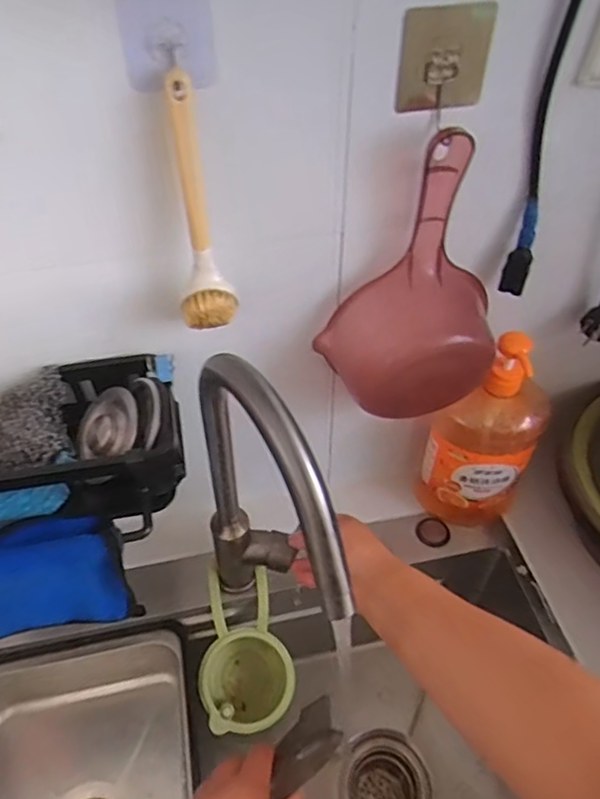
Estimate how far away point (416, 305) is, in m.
0.474
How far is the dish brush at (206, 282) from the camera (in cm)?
43.9
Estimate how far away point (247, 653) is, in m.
0.634
